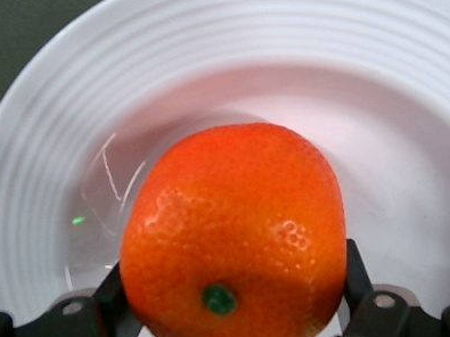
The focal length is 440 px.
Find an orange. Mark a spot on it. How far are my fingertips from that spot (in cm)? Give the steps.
Where the fingertips would meet: pixel (244, 278), depth ≈ 16.4 cm
Orange: pixel (231, 260), depth ≈ 10.8 cm
Ahead = object depth − fingertip depth = 10.8 − 16.4 = -5.6 cm
Right of the fingertips ≈ 0.0 cm
Down from the fingertips ≈ -2.6 cm
Total distance = √(ahead² + right² + down²) = √((-5.6)² + 0.0² + (-2.6)²) = 6.2 cm
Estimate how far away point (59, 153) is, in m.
0.143
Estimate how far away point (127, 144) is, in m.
0.149
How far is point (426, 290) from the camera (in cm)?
16.4
